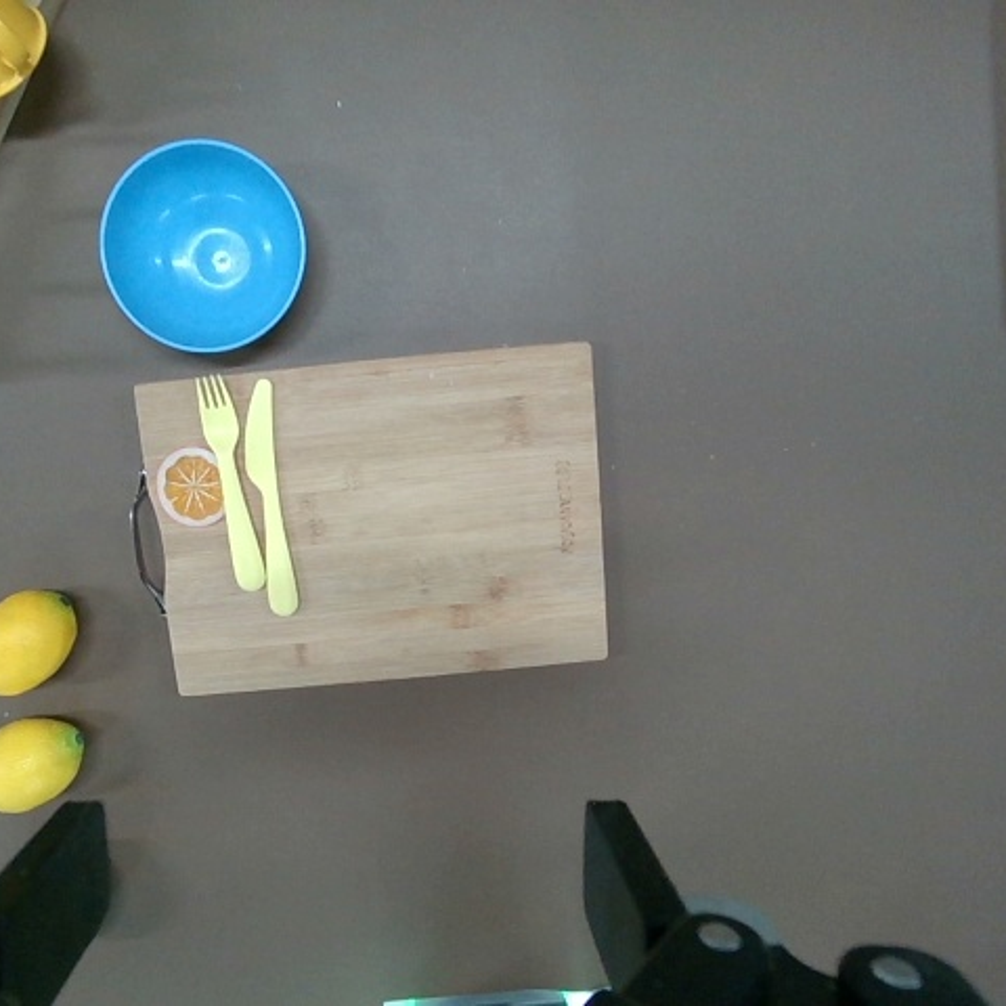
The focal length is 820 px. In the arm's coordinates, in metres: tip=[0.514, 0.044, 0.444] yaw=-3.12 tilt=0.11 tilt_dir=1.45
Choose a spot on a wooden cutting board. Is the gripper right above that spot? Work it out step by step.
Wooden cutting board: pixel (441, 493)
Spot straight below the gripper: (394, 481)
Gap right in the picture ≈ 0.034 m
Gap up in the picture ≈ -0.010 m
Picture right, in the arm's axes = (cos(yaw), sin(yaw)) = (cos(-3.12), sin(-3.12)) = (-1.000, -0.022)
Picture up, in the arm's axes = (-sin(yaw), cos(yaw)) = (0.022, -1.000)
Move = gap right * picture right + gap up * picture up = 0.034 * (-1.000, -0.022) + (-0.010) * (0.022, -1.000) = (-0.034, 0.009) m
Goal = tip + move = (0.514, 0.044) + (-0.034, 0.009) = (0.480, 0.053) m
Distance to move = sqrt((-0.034)^2 + 0.009^2) = 0.035 m
Lined up (within 0.02 m)? 0.035 >= 0.02, so no
